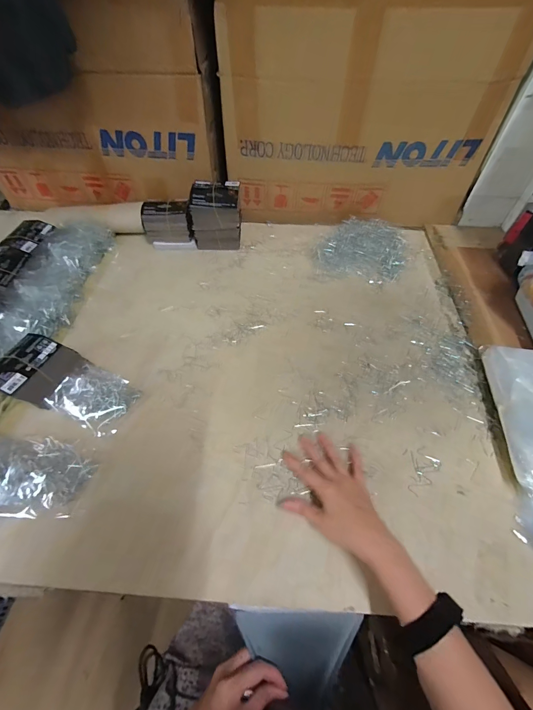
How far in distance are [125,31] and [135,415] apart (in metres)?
0.648

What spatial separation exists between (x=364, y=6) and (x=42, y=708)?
1582mm

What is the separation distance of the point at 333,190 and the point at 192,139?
33.6cm

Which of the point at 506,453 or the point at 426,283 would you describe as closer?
the point at 506,453

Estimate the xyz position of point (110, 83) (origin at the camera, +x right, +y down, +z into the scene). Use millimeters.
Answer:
(-292, -508, 592)

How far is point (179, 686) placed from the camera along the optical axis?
437mm

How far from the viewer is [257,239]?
783mm

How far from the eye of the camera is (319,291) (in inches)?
26.30

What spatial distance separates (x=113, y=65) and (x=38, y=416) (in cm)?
62.6

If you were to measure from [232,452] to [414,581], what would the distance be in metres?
0.261

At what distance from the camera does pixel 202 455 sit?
0.461 m

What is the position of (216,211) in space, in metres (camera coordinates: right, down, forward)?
(-0.102, -0.296, 0.652)

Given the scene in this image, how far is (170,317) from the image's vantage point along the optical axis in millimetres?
613

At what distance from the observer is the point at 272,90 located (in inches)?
23.91

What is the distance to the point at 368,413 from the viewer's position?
507mm

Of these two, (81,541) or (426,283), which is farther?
(426,283)

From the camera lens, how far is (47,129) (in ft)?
2.226

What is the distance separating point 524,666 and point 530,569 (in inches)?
6.79

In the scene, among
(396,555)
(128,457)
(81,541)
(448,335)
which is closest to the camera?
(396,555)

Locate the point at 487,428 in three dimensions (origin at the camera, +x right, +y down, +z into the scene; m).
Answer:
(0.347, 0.115, 0.496)

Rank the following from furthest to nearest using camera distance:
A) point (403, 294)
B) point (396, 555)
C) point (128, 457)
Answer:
1. point (403, 294)
2. point (128, 457)
3. point (396, 555)

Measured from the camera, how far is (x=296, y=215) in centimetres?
81.4
